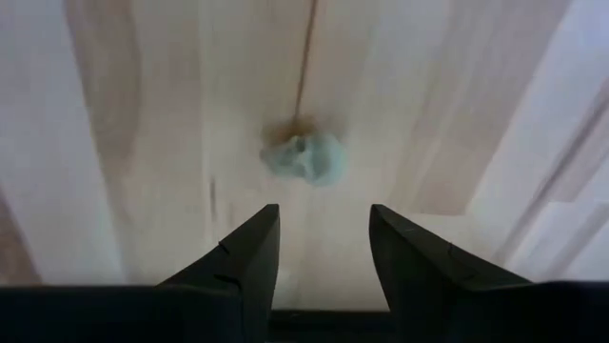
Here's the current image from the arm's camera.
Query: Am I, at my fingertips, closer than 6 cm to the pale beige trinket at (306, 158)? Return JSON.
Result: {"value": true}
